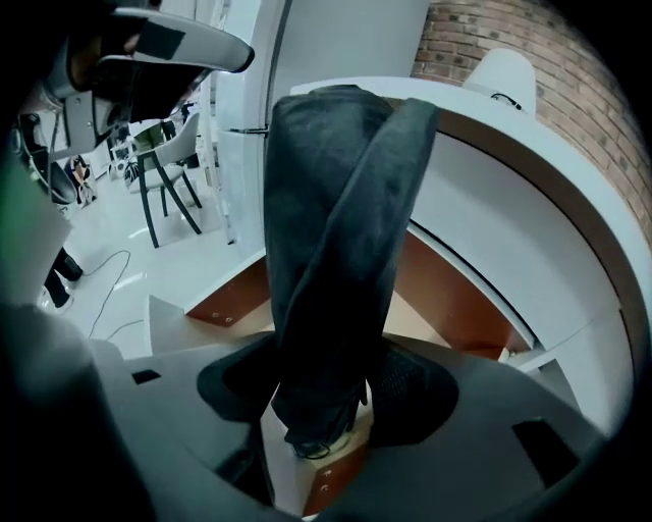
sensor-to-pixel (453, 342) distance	16.1 centimetres
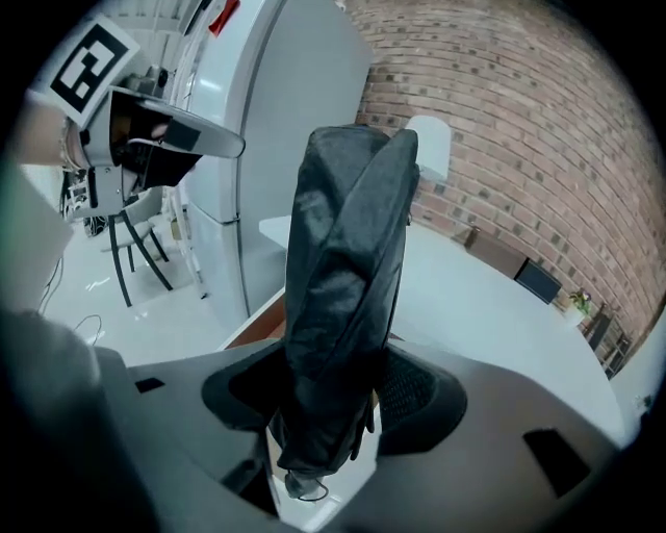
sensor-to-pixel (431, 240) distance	41.8 centimetres
